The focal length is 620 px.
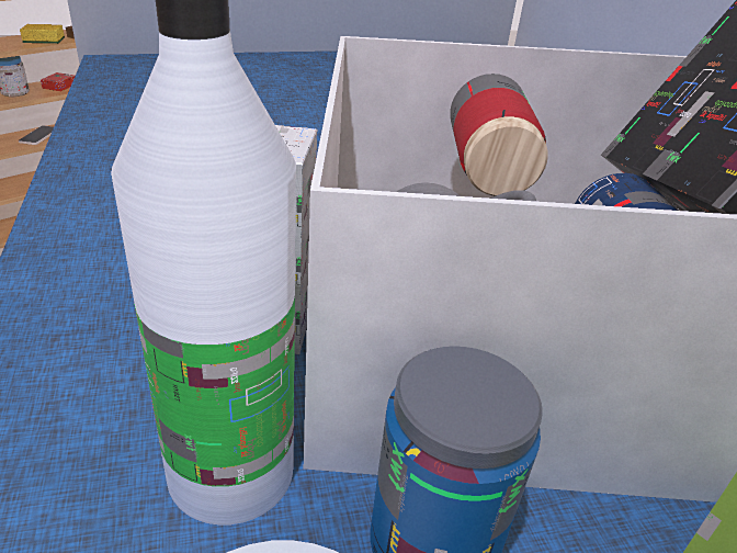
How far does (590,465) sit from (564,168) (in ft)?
1.011

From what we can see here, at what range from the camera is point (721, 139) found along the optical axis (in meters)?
0.411

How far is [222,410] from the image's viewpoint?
0.335 meters

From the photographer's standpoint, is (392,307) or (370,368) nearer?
(392,307)

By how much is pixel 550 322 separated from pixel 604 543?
0.165m

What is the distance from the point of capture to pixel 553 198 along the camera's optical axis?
642 millimetres

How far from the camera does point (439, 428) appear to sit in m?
0.297

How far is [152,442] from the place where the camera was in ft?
1.452

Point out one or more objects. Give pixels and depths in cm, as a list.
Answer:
- jar [454,453]: 29.3 cm
- bottle [212,269]: 28.1 cm

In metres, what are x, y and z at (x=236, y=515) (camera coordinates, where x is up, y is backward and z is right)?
(-0.153, -0.391, -0.085)

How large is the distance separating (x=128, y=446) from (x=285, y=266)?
223 mm

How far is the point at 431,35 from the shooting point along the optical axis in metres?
1.331

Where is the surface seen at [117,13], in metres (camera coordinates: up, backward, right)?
(0.499, -1.149, -0.476)

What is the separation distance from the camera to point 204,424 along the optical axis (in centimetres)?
34.0

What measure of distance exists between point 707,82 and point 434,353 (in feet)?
1.003

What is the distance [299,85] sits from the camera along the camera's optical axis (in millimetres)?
1107
